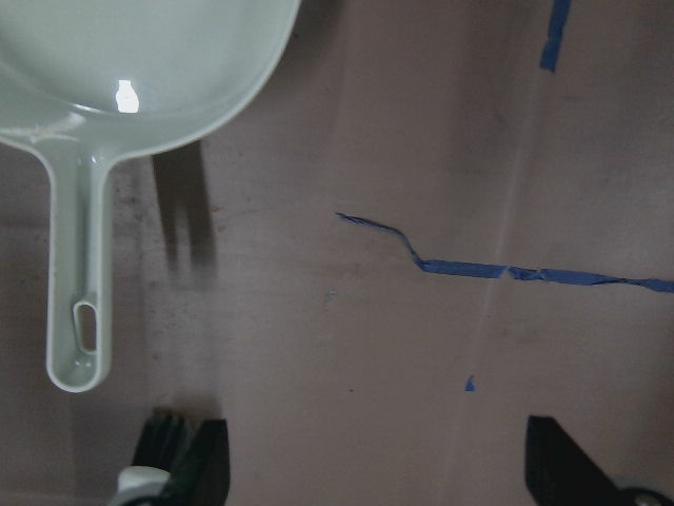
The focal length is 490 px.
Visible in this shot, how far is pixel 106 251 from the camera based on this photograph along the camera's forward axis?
0.272 meters

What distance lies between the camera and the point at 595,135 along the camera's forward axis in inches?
12.27

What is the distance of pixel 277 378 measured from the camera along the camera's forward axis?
0.378m

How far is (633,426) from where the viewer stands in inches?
15.51

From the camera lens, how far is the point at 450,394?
38.3 cm

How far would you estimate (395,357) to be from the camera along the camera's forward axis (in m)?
0.371

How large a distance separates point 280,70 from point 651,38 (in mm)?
224

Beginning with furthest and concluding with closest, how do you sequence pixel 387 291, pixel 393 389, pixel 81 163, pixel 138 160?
pixel 393 389 → pixel 387 291 → pixel 138 160 → pixel 81 163

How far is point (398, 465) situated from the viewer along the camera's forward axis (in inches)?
16.05

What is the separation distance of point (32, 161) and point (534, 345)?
0.373 m

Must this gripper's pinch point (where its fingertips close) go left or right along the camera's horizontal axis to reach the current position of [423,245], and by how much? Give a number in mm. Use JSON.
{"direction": "right", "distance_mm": 47}

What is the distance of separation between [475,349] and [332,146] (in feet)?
0.607

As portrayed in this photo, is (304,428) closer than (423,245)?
No

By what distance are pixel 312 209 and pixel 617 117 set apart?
20.3 centimetres

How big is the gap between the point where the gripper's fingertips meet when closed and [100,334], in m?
0.181

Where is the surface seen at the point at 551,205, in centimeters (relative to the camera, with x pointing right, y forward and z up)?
(14.2, 32.8, 3.2)

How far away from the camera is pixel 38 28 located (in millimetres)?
290

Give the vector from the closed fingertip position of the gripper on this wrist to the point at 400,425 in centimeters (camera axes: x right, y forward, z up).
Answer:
(3.8, 23.3, -8.1)

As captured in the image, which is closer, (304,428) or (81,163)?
(81,163)

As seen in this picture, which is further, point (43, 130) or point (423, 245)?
point (423, 245)

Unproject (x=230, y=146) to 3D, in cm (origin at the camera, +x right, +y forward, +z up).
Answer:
(-7.0, 31.6, 6.9)

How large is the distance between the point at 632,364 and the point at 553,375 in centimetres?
6.0

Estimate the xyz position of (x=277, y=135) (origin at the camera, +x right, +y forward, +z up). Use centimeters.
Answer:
(-3.9, 31.3, 7.5)

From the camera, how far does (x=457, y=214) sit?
332 mm

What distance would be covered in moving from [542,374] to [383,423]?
5.08 inches

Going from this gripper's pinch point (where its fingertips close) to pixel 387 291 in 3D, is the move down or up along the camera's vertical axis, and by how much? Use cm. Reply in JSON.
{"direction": "up", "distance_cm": 3.0}

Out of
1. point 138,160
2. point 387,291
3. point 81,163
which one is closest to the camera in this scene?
point 81,163
